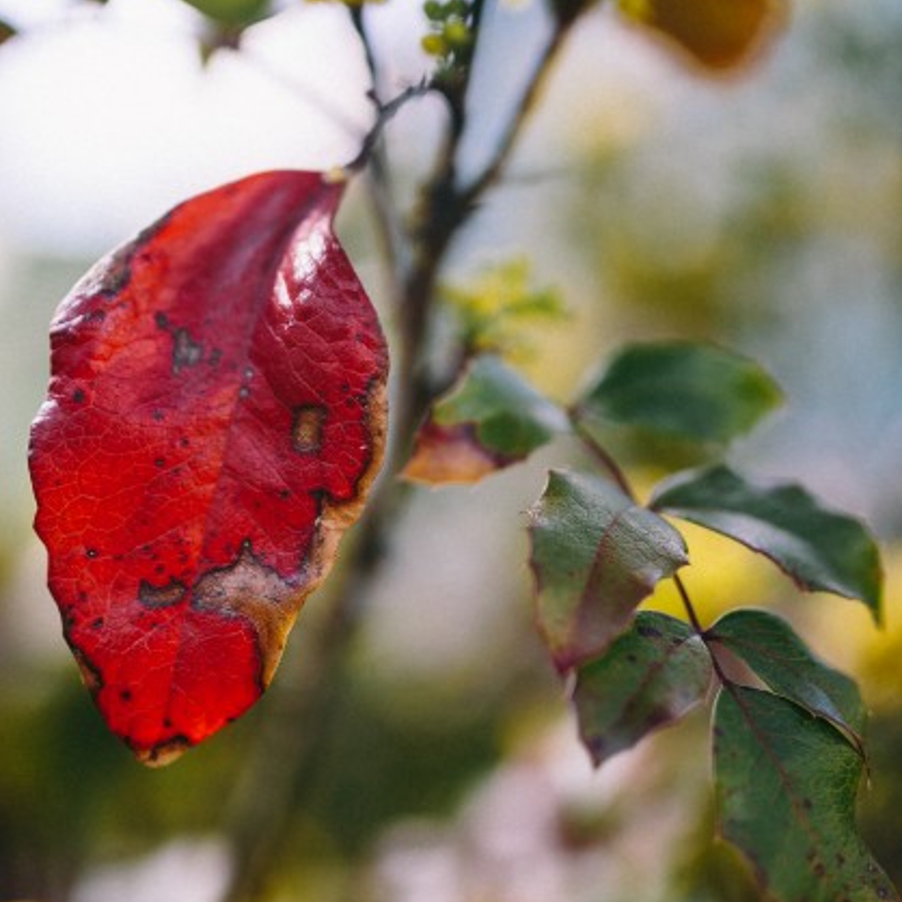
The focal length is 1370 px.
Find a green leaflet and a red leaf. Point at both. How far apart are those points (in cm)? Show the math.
Green leaflet: at (808, 842), depth ≈ 14.8 cm
Red leaf: at (203, 452), depth ≈ 15.5 cm
Gap in the image plane ≈ 7.9 cm
Depth gap = 15.5 − 14.8 = 0.7 cm
Distance = √(gap in the image plane² + depth gap²) = √(7.9² + 0.7²) = 7.9 cm
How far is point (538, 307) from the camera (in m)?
0.202
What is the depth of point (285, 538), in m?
0.152
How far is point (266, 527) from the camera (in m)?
0.153
